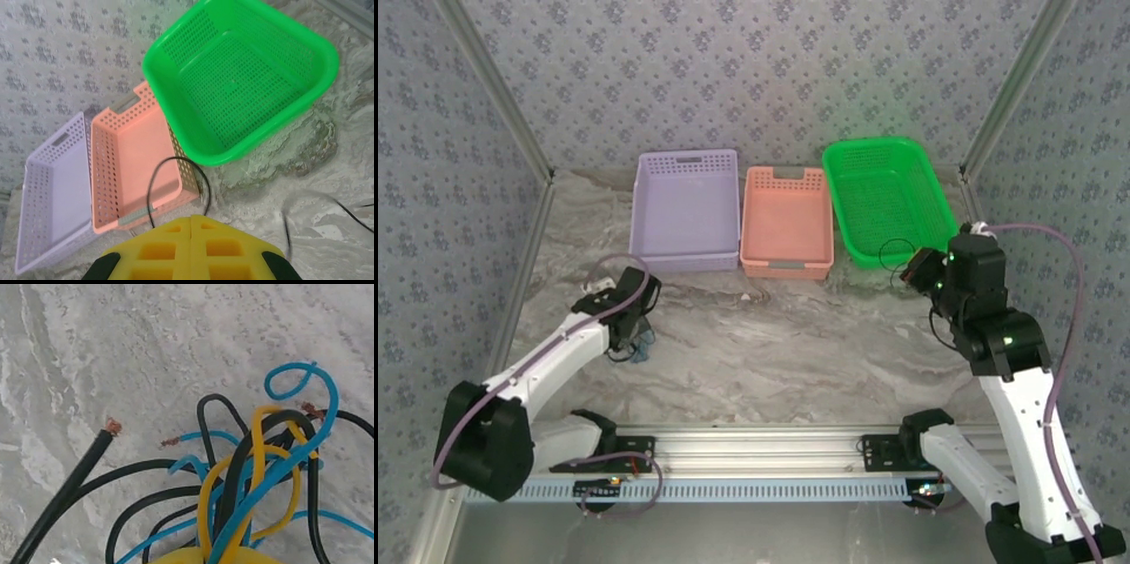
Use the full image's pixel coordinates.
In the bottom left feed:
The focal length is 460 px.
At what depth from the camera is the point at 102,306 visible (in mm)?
169

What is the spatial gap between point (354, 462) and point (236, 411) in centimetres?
4.5

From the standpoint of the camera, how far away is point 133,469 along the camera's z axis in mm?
164

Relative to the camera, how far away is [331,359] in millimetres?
159

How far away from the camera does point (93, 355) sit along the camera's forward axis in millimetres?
168

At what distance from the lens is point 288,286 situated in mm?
161

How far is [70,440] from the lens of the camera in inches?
6.63

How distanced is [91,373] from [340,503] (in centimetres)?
10.0

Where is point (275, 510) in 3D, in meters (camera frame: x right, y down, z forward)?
(0.031, 0.030, 0.159)

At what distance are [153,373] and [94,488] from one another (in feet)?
0.150

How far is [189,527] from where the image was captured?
0.162 metres

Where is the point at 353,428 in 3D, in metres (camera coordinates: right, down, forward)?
(0.058, 0.001, 0.157)

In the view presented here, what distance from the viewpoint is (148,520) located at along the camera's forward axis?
16.4 centimetres

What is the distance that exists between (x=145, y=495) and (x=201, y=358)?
5.3 centimetres
